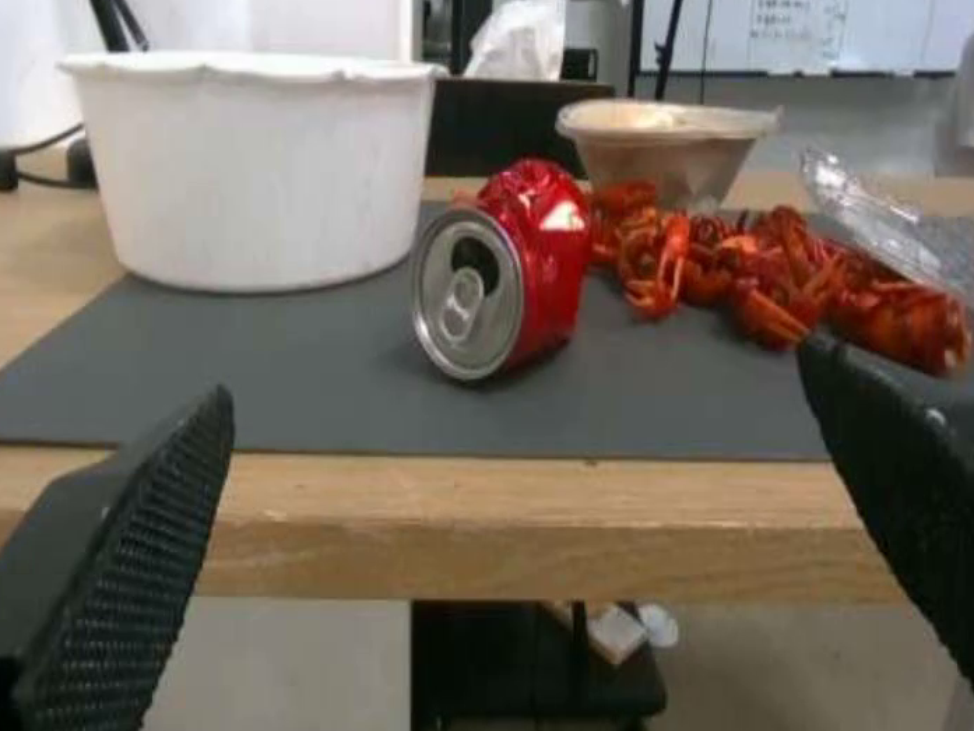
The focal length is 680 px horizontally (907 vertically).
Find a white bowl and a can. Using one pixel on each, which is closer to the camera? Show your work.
White bowl: at (252, 172), depth: about 34.2 cm
Can: at (503, 259), depth: about 26.8 cm
Depths: 26.8 < 34.2
Answer: can
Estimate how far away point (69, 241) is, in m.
0.452
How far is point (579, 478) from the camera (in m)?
0.227
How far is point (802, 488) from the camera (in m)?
0.227
